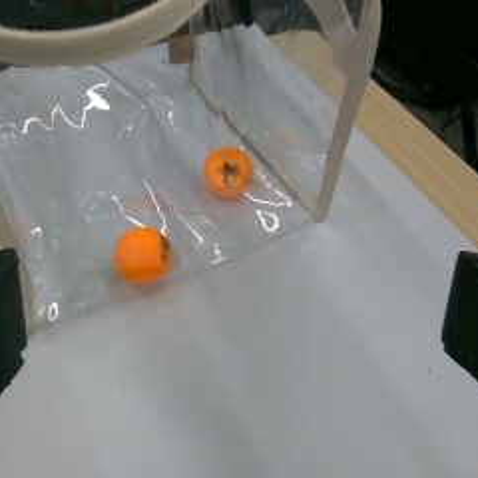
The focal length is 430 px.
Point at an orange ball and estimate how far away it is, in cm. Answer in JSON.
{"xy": [142, 245], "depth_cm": 29.0}
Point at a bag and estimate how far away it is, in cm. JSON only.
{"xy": [114, 112], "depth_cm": 39.7}
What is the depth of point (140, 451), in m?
0.248
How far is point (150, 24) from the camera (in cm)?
13.3
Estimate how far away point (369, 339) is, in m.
0.297
